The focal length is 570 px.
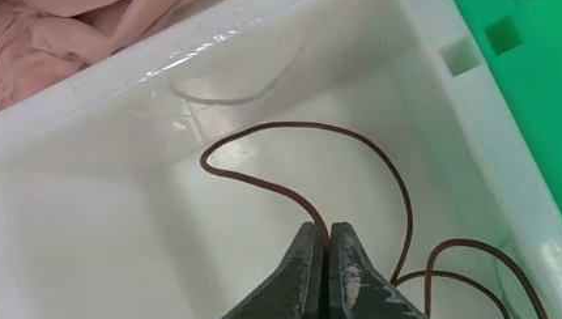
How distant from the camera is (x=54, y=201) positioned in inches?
5.99

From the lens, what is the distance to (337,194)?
0.20m

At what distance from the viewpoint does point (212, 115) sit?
0.570 feet

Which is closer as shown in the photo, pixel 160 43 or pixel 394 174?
pixel 160 43

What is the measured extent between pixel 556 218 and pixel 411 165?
0.08 metres

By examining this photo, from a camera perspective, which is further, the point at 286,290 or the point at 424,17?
the point at 424,17

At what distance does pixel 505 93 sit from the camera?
0.11 metres

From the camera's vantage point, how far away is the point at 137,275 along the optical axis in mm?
180

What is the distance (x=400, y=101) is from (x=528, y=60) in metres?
0.08

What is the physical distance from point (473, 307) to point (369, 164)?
6.0 cm

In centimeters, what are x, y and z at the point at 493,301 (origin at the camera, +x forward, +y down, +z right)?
(18.1, 4.7, 7.1)

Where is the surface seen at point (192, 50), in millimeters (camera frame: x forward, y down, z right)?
(127, -24, -19)

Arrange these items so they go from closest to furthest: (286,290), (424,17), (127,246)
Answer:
(286,290)
(424,17)
(127,246)

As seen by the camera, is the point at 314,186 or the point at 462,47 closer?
the point at 462,47

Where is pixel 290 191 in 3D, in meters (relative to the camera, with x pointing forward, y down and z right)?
(0.197, 0.011, 0.004)

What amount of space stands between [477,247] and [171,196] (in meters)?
0.11

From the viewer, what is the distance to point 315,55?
0.518 feet

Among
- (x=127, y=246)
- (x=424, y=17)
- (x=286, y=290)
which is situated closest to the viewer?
(x=286, y=290)

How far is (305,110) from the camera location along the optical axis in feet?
0.65

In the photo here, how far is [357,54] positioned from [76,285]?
0.329ft

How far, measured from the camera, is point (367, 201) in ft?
0.63

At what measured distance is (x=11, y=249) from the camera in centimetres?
13.4

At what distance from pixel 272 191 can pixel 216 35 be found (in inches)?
3.30
